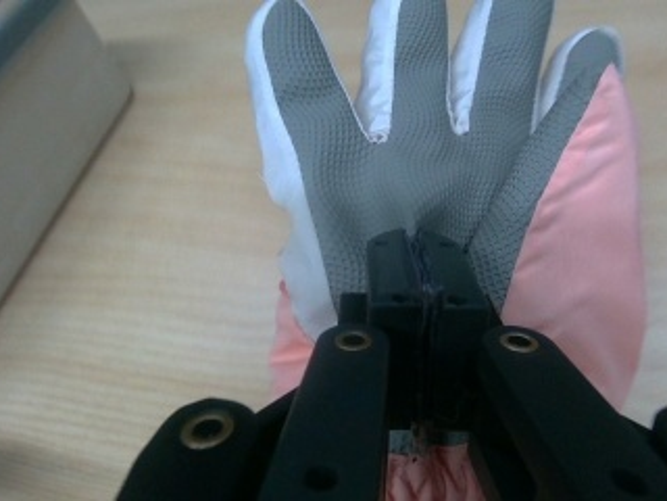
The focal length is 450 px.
What is the distance between the camera and the pink glove at (465, 157) in cm? Write numbers in words. Answer: fourteen centimetres
What's the camera depth reading for the surface at (132, 264) in cm? Write numbers in words. Answer: twenty-five centimetres
From the viewpoint of this shot, is the surface at (455, 174) under 20 centimetres away? Reply YES or NO. Answer: YES
How much distance separates the camera from the surface at (286, 117) in cm? Write numbers in words. Answer: thirteen centimetres
What distance separates the surface at (440, 207) from the pink glove at (465, 157) in cm? Write numbers in words. Answer: two centimetres
Pick the nearer of the surface at (94, 142) and the surface at (315, 474). Answer: the surface at (315, 474)
how far apart the surface at (94, 142) and the surface at (132, 264)
Answer in cm. Write numbers in words. Answer: eleven centimetres
camera to the surface at (440, 207) longer than camera to the surface at (30, 184)? Reply YES or NO. Answer: NO
